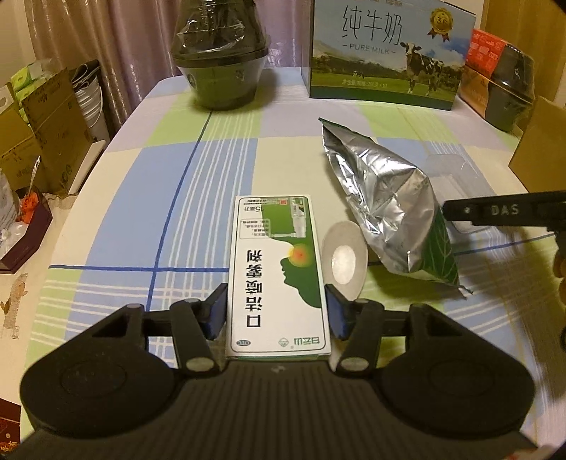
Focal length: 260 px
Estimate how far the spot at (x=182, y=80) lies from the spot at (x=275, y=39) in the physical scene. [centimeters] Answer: I'd say 88.0 cm.
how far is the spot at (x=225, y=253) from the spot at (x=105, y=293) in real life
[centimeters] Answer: Roughly 10.5 cm in a straight line.
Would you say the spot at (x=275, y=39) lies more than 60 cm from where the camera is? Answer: Yes.
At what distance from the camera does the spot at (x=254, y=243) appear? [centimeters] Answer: That's 15.6 cm.
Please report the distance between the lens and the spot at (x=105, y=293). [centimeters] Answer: That's 17.1 cm.
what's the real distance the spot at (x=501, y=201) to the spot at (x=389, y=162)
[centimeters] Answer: The distance is about 9.6 cm.
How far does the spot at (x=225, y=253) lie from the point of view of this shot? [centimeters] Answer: About 19.7 cm.
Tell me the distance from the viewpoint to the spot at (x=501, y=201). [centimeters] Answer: The depth is 12.0 cm.
